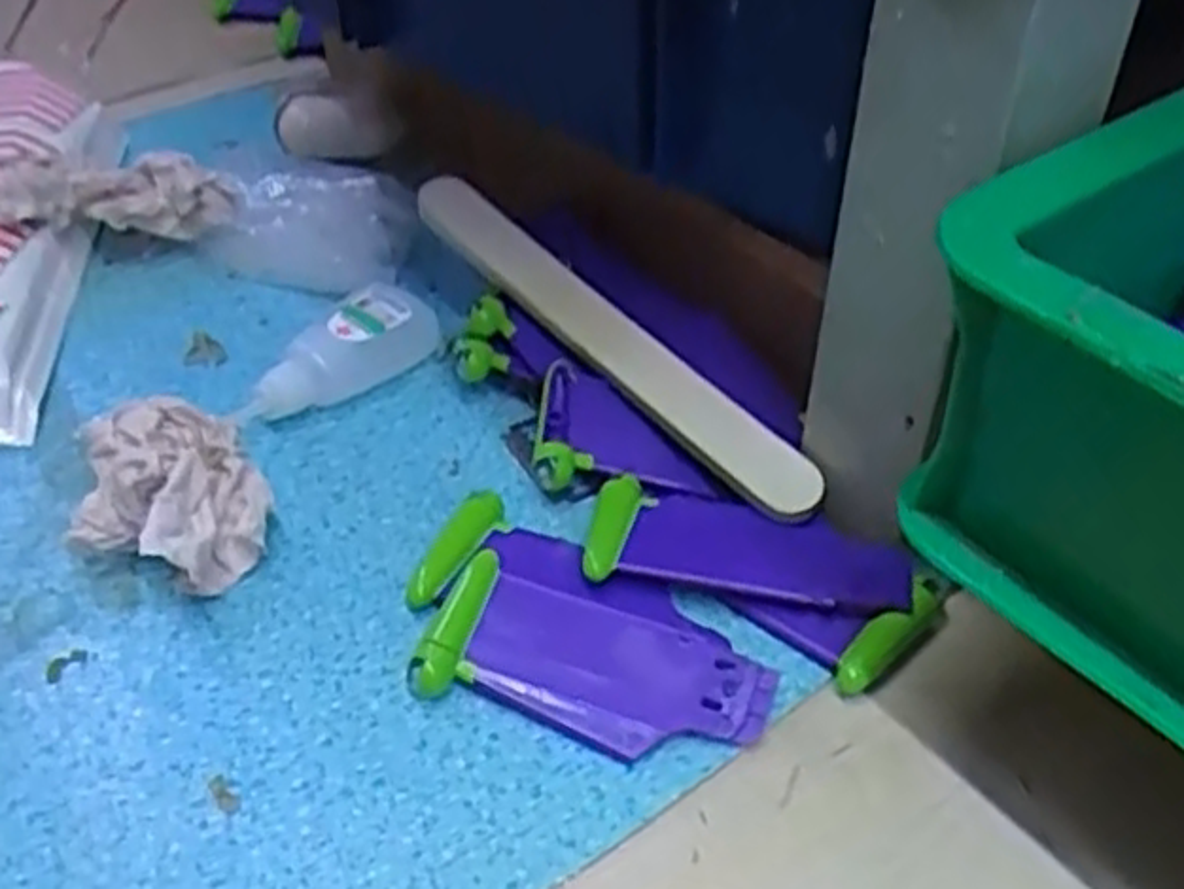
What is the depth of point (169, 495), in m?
0.325
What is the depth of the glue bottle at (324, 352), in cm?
41.0
